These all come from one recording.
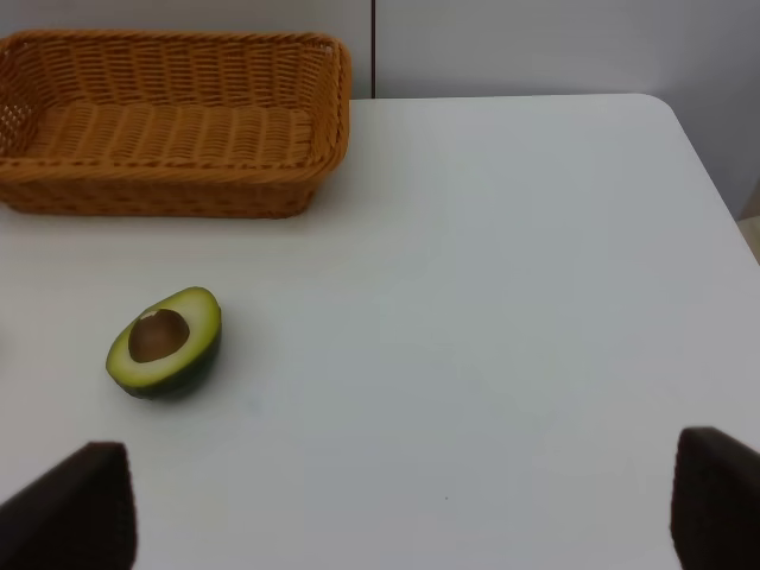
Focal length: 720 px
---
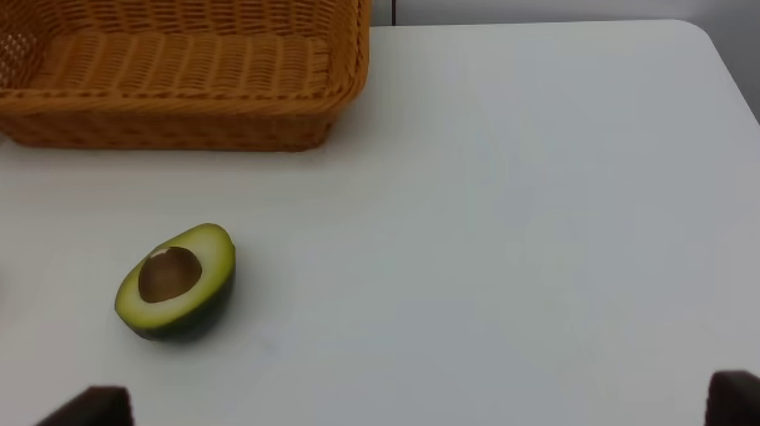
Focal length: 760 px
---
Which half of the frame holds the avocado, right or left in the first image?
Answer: left
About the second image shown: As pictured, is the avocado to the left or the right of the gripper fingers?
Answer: left
